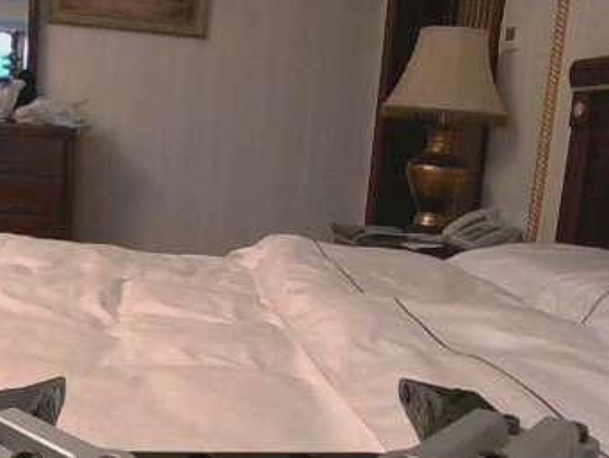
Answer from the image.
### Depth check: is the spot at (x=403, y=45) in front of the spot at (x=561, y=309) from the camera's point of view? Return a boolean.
False

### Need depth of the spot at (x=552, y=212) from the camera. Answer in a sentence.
The spot at (x=552, y=212) lies at roughly 2.36 metres from the camera.

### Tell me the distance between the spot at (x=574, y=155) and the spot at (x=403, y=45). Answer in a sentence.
From the spot at (x=574, y=155) to the spot at (x=403, y=45) it is 1.82 metres.

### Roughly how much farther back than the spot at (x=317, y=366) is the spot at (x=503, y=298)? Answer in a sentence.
Relative to the camera, the spot at (x=503, y=298) is deeper than the spot at (x=317, y=366) by 0.48 metres.

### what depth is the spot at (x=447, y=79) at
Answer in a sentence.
From the lens, the spot at (x=447, y=79) is about 2.47 metres away.

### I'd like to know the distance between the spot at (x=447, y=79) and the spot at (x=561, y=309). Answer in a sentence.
The direct distance between the spot at (x=447, y=79) and the spot at (x=561, y=309) works out to 1.15 metres.

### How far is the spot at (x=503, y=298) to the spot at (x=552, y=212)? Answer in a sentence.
The Euclidean distance from the spot at (x=503, y=298) to the spot at (x=552, y=212) measures 1.05 metres.

